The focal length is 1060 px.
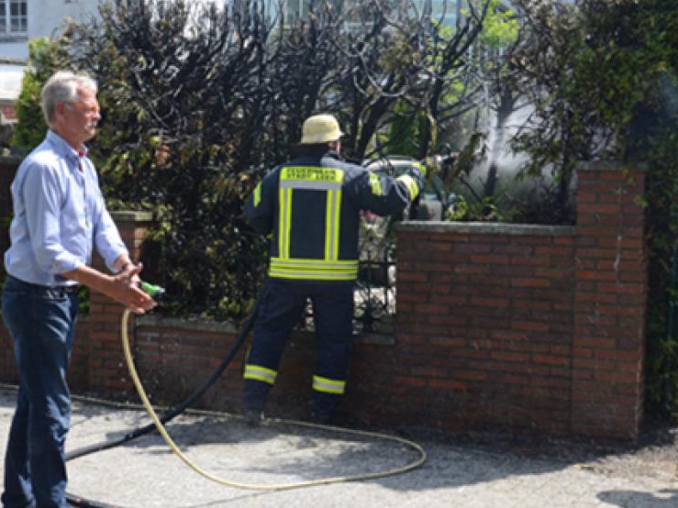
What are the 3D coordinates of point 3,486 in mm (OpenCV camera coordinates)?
(-1749, 1213, 5468)

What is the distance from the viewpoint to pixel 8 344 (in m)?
8.00

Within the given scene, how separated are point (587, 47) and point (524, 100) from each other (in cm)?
90

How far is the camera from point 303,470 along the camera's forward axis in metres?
5.94

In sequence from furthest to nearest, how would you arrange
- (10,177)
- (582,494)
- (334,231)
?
1. (10,177)
2. (334,231)
3. (582,494)

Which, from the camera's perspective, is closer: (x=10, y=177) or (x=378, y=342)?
(x=378, y=342)

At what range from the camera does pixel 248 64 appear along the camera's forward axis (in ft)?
25.4

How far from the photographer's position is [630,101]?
6191mm

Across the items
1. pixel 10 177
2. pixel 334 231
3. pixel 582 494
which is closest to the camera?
pixel 582 494

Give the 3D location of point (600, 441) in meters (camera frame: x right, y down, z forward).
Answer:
(1.55, 1.11, 6.37)

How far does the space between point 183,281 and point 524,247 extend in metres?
2.52

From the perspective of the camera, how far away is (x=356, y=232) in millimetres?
6674

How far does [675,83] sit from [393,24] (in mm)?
2032

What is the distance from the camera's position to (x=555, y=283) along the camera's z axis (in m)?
6.44

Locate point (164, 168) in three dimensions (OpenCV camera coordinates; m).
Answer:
(-1.28, -0.63, 7.78)

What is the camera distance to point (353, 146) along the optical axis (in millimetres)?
7624

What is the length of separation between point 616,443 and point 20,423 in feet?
11.4

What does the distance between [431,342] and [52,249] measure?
2.97 meters

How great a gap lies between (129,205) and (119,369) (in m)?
1.20

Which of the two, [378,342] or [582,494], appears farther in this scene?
[378,342]

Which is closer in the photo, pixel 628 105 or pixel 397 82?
pixel 628 105

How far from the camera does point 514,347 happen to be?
21.5 feet

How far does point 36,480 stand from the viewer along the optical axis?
4.64m
